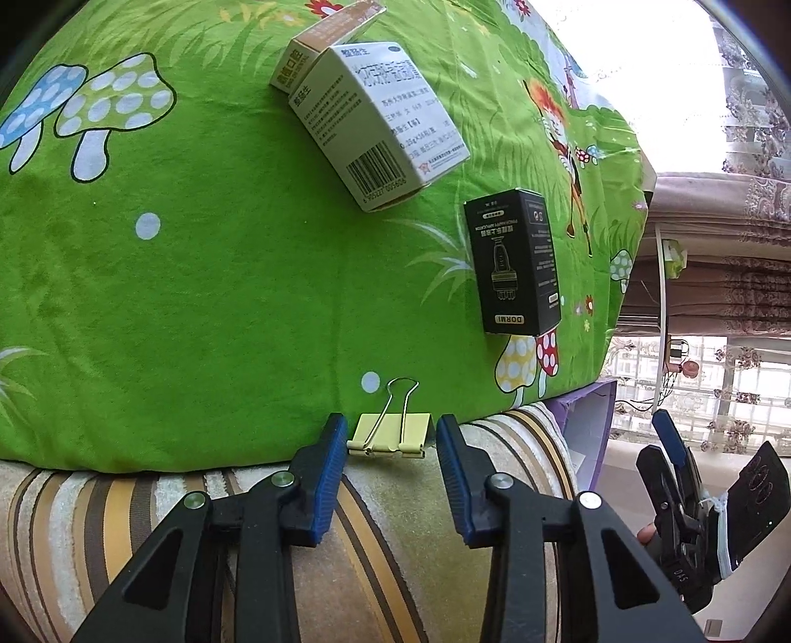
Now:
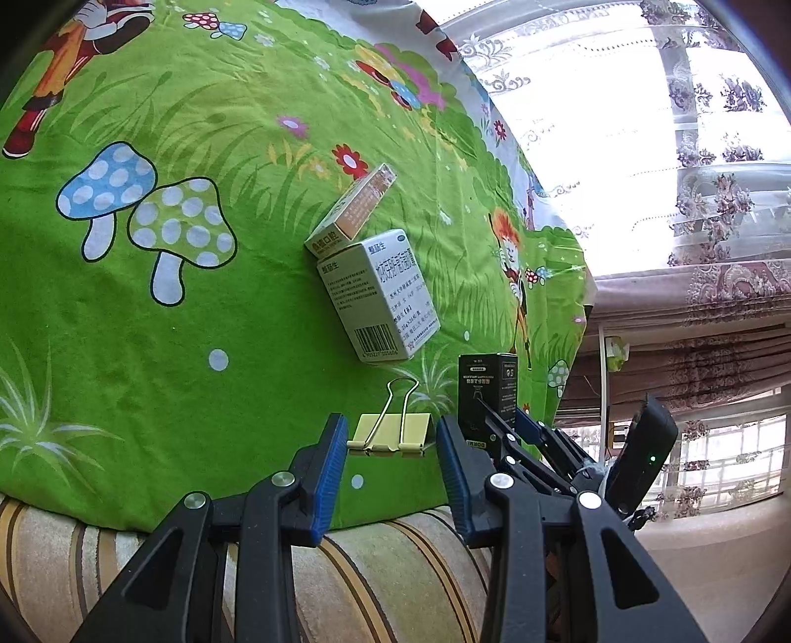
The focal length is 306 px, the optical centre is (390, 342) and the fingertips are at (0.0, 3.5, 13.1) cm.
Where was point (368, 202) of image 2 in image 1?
[345, 23]
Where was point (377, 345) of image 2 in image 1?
[379, 178]
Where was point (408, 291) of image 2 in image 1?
[412, 102]
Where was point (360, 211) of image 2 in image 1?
[333, 29]
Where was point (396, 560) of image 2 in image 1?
[429, 497]
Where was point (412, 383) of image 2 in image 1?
[445, 245]
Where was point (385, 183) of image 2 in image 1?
[370, 10]
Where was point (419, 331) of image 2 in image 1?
[437, 153]
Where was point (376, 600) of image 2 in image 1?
[393, 561]
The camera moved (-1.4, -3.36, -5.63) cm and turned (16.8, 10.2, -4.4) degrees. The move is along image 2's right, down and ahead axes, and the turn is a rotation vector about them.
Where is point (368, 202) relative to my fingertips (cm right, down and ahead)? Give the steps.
Match in image 1: (345, 23)
Lens distortion: noticeable, but triangulation still works here
With the camera's turn undone = (345, 23) rotated by (-16.8, -10.2, 4.4) degrees = (320, 160)
Parallax in x = 320 - 368 = -48 px
Pixels from centre = 320 - 390 = -70 px
Depth = (focal length · move right - pixels from centre · move ahead) / parallax = (306 · (-1.4) - (-70) · (-5.63)) / (-48) = (-428.4 - 394.1) / (-48) = -822.5 / (-48) = 17.1 cm
Right of the camera ≈ -1.3 cm
Down from the camera ≈ -8.5 cm
From the fingertips = (right, down, depth) - fingertips = (-1.3, -8.5, 17.1) - (0.0, 3.5, 13.1) = (-1.3, -12.0, 4.0) cm
If I closed now, would that point be between the fingertips? no
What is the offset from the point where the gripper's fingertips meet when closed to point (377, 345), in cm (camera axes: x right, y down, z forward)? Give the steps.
Match in image 1: (379, 178)
Lens distortion: too large to triangulate
Depth by eye ≈ 17.5 cm
Right of the camera = (x - centre x) · depth / focal length = (377 - 390) · 17.5 / 306 = -0.7 cm
Down from the camera = (y - centre y) · depth / focal length = (345 - 342) · 17.5 / 306 = 0.2 cm
From the fingertips = (right, down, depth) - fingertips = (-0.7, 0.2, 17.5) - (0.0, 3.5, 13.1) = (-0.7, -3.3, 4.4) cm
If I closed now, would that point be between the fingertips? no
